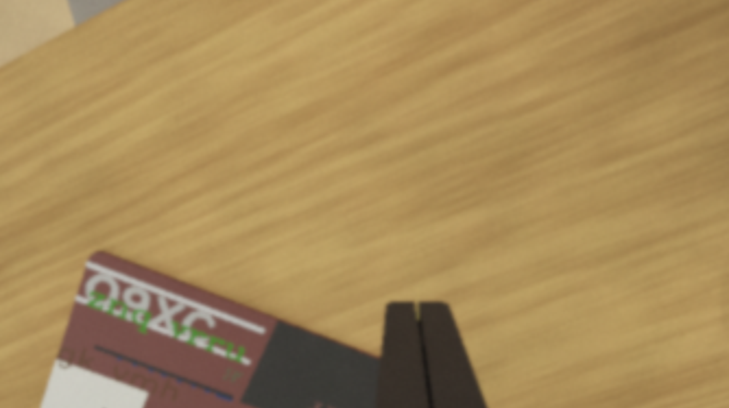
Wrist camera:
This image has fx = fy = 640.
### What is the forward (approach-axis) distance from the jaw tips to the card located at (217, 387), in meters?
Approx. 0.021 meters.

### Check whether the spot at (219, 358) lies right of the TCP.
no

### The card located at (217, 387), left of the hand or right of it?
Left, as far as I can tell.

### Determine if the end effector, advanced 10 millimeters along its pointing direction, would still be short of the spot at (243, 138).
yes

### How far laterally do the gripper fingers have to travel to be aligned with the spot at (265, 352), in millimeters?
About 33 millimeters to the left.

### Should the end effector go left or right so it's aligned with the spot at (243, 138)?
The answer is left.

